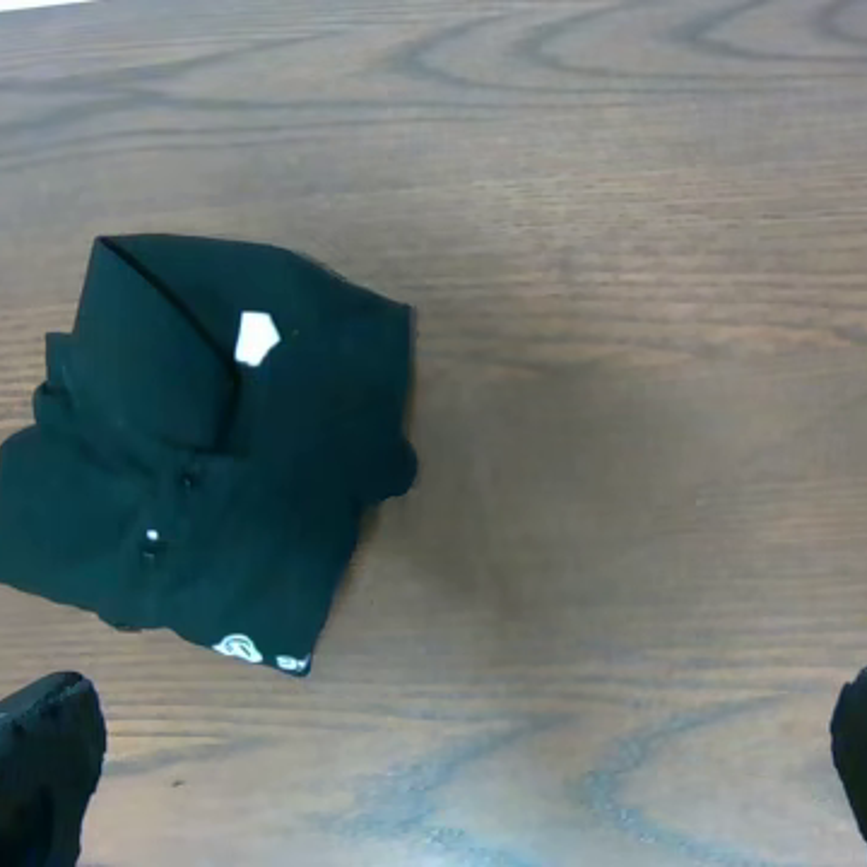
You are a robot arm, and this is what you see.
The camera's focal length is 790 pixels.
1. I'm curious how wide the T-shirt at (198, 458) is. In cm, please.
around 18.5 cm
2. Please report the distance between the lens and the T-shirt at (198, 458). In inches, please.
around 14.8 in
